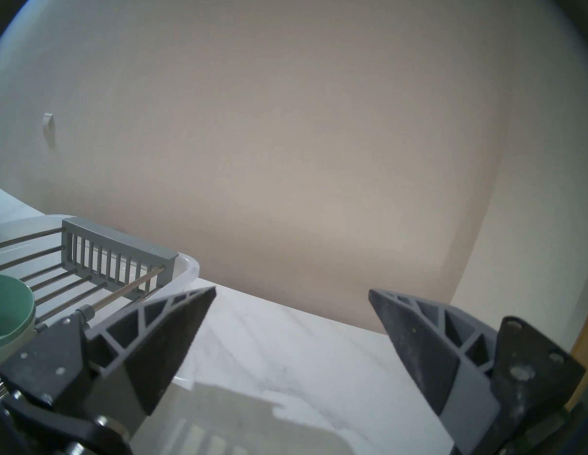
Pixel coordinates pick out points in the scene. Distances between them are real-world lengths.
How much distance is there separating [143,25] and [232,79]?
562mm

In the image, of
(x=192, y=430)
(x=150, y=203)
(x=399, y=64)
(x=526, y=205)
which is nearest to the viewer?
(x=192, y=430)

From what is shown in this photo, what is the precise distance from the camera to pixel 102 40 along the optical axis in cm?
88.3

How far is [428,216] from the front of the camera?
0.930m

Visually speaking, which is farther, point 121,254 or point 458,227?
point 458,227

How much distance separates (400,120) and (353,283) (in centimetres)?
69.4

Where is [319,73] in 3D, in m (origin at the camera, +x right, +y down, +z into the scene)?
(0.100, -0.603, 0.870)

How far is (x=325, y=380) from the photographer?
48.5cm

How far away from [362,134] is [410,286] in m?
0.674

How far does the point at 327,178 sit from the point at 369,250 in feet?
1.141

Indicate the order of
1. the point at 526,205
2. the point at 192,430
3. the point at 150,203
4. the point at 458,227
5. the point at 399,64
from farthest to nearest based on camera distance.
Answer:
the point at 150,203 > the point at 458,227 > the point at 399,64 > the point at 526,205 > the point at 192,430

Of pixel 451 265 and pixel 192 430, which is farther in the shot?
pixel 451 265

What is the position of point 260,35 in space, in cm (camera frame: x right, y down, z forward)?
(-13.8, -77.9, 85.7)

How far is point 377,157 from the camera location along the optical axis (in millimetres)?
909

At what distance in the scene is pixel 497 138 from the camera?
848mm

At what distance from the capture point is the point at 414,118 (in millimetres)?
868

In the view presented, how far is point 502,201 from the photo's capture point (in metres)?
0.833

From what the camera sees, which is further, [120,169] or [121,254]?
[120,169]

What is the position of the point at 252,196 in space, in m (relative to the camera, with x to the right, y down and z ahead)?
(-0.173, -0.131, 0.978)

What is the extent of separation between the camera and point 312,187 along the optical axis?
95.2 cm

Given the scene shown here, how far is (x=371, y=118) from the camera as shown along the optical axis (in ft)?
2.903

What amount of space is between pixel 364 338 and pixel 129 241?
2.195 feet

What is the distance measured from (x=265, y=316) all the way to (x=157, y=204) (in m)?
0.726
